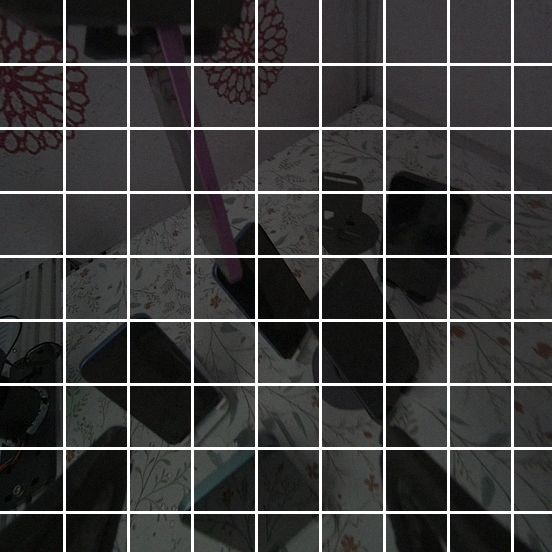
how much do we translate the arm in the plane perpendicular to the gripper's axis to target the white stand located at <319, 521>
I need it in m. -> right 0.057; down 0.218
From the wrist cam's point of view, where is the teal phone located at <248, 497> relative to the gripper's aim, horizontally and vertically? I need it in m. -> left 0.003; down 0.128
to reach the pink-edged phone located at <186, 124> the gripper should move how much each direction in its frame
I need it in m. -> left 0.030; up 0.078; forward 0.091
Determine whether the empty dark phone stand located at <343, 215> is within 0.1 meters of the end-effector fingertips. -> No.
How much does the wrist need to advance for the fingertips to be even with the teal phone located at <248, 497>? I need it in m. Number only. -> 0.055
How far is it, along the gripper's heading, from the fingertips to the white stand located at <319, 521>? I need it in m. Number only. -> 0.084
